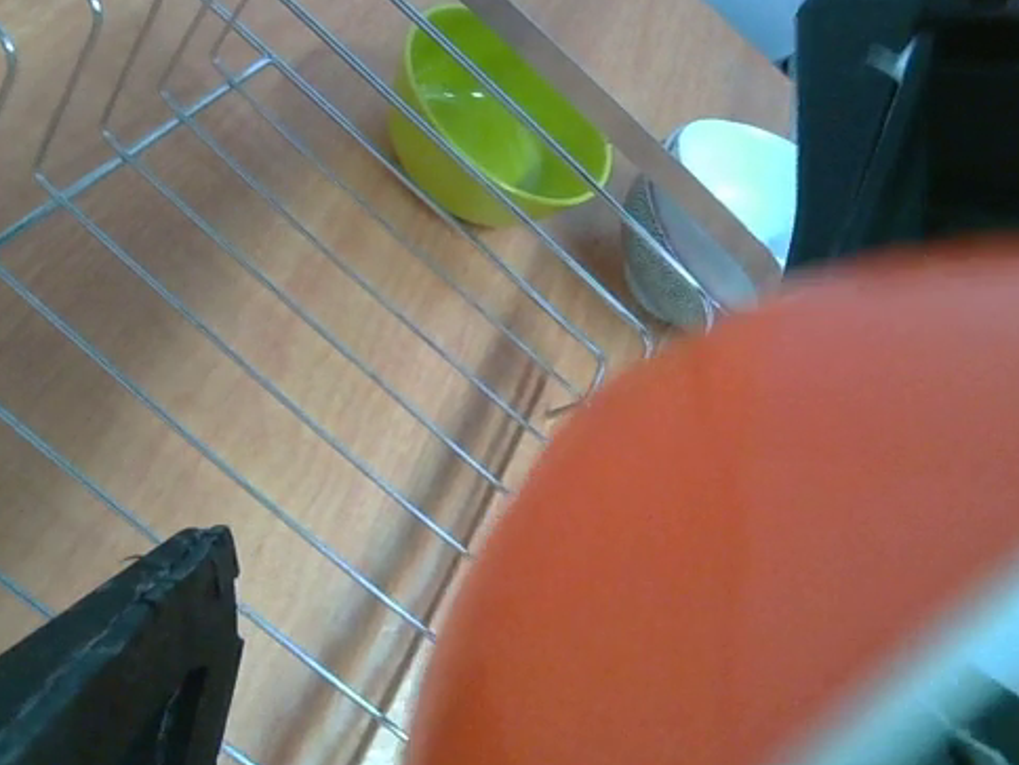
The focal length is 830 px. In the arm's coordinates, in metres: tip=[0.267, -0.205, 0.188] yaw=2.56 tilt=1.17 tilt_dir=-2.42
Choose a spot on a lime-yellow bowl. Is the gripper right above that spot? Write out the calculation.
Lime-yellow bowl: at (512, 154)
Where the gripper would land: (132, 752)
Error right in the picture ≈ 0.117 m
Error up in the picture ≈ 0.279 m
Picture right, in the arm's axes = (cos(yaw), sin(yaw)) = (cos(2.56), sin(2.56)) = (-0.836, 0.549)
Picture up, in the arm's axes = (-sin(yaw), cos(yaw)) = (-0.549, -0.836)
Move = error right * picture right + error up * picture up = 0.117 * (-0.836, 0.549) + 0.279 * (-0.549, -0.836) = (-0.251, -0.169) m
New position = tip + move = (0.267, -0.205) + (-0.251, -0.169) = (0.016, -0.374) m
Length of the move = sqrt((-0.251)^2 + (-0.169)^2) = 0.303 m
Lined up (within 0.02 m)? 0.303 >= 0.02, so no
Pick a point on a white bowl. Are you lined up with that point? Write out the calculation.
White bowl: at (742, 163)
Where the gripper would land: (132, 752)
Error right in the picture ≈ 0.236 m
Error up in the picture ≈ 0.298 m
Picture right, in the arm's axes = (cos(yaw), sin(yaw)) = (cos(2.56), sin(2.56)) = (-0.836, 0.549)
Picture up, in the arm's axes = (-sin(yaw), cos(yaw)) = (-0.549, -0.836)
Move = error right * picture right + error up * picture up = 0.236 * (-0.836, 0.549) + 0.298 * (-0.549, -0.836) = (-0.361, -0.120) m
New position = tip + move = (0.267, -0.205) + (-0.361, -0.120) = (-0.094, -0.325) m
Length of the move = sqrt((-0.361)^2 + (-0.120)^2) = 0.380 m
Lined up (within 0.02 m)? 0.380 >= 0.02, so no
